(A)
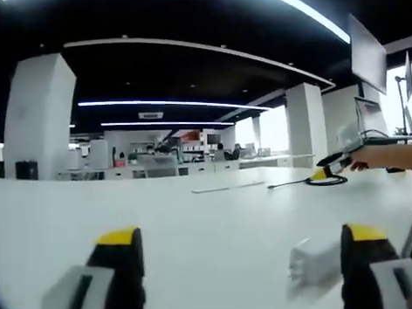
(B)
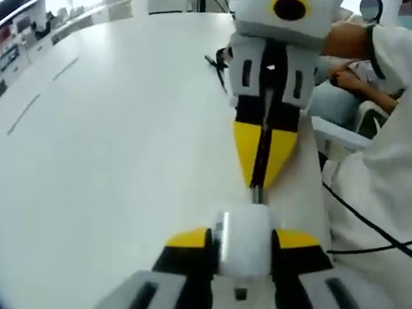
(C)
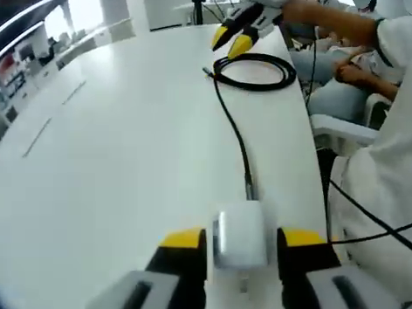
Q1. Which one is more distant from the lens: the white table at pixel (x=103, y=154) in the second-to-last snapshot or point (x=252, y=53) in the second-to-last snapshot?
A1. the white table at pixel (x=103, y=154) in the second-to-last snapshot

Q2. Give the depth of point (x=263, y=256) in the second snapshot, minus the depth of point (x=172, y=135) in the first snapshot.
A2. -20.8ft

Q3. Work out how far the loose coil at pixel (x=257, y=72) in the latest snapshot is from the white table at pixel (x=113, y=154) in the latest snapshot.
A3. 0.9ft

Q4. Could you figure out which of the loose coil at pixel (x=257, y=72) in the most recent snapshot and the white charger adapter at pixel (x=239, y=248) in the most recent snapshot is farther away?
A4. the loose coil

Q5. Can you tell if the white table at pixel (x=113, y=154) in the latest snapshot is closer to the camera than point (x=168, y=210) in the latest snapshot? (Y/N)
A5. N

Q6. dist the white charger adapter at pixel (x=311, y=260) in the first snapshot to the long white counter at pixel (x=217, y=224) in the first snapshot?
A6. 0.7ft

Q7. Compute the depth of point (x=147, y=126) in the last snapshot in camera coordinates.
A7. 0.8ft

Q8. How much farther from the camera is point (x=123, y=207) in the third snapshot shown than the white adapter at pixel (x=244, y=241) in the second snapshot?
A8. 0.3ft

